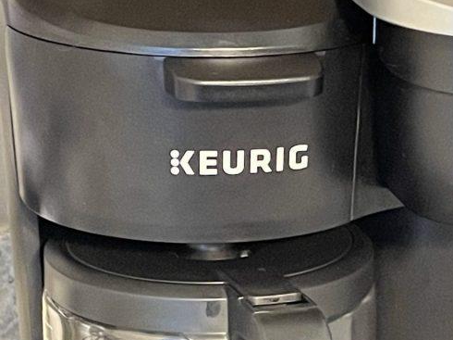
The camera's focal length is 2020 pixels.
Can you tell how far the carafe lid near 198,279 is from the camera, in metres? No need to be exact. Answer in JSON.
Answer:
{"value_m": 0.93}
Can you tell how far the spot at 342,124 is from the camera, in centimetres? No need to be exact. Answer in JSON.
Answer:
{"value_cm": 91}
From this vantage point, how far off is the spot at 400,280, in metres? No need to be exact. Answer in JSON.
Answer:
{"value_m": 1.02}
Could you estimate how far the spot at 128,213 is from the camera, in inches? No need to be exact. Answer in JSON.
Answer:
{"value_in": 35}
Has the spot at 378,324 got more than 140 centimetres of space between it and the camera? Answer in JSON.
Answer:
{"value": false}
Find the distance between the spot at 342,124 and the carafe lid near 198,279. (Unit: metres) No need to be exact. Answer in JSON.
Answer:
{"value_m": 0.10}
